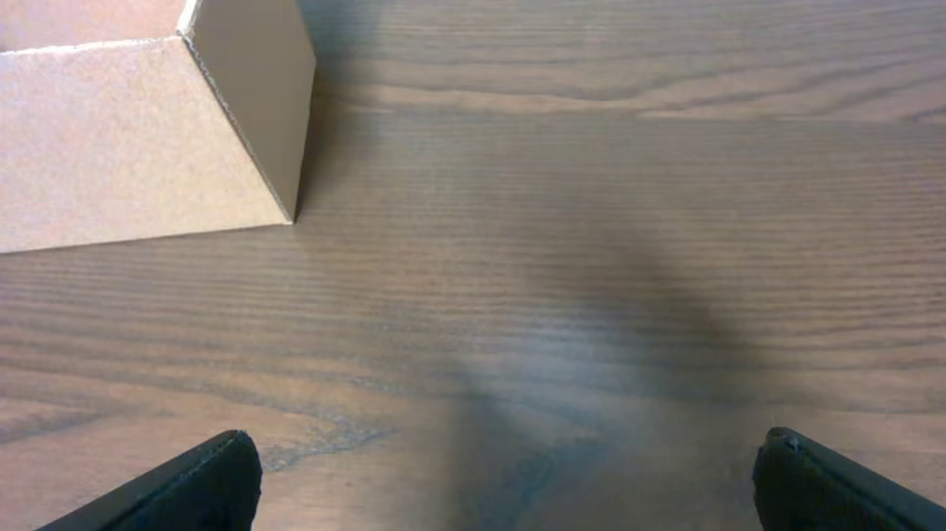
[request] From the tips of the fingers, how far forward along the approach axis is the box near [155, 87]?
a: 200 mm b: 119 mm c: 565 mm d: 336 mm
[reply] b
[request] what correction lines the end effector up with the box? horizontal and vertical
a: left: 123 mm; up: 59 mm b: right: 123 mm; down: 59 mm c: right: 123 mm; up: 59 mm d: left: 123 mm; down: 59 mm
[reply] a
